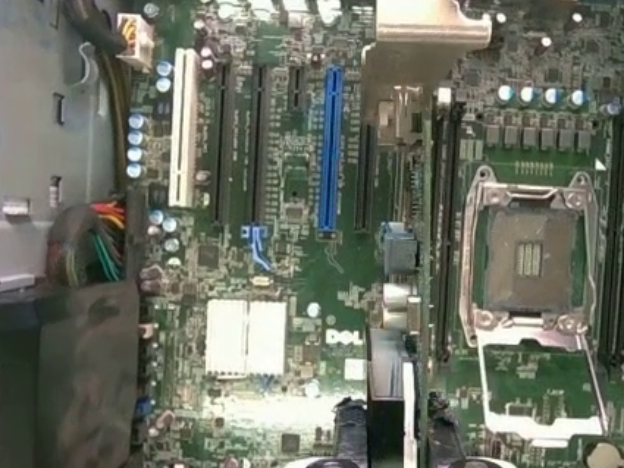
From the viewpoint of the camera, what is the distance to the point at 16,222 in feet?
0.824

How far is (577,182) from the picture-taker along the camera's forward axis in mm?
316

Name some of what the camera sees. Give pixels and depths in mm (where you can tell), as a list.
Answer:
- motherboard [265, 256]: 332 mm
- gpu [395, 329]
- silver bracket [432, 11]

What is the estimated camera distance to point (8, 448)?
218 mm

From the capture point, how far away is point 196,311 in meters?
0.336

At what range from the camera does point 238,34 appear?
332 millimetres

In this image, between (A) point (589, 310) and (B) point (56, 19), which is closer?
(B) point (56, 19)

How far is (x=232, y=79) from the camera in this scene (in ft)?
1.089

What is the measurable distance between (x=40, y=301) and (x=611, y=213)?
0.947 ft

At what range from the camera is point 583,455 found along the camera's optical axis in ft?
1.044

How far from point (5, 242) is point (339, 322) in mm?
171

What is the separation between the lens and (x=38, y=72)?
0.263m

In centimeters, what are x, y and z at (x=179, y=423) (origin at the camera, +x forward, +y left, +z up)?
(33.8, 7.6, -10.9)

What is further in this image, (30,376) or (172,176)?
(172,176)

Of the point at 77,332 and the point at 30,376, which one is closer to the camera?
the point at 30,376

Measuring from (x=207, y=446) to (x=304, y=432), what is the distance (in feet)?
0.186

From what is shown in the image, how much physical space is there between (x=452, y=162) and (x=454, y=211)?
0.092ft

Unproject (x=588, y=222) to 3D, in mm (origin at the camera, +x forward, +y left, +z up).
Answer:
(315, -157, 7)
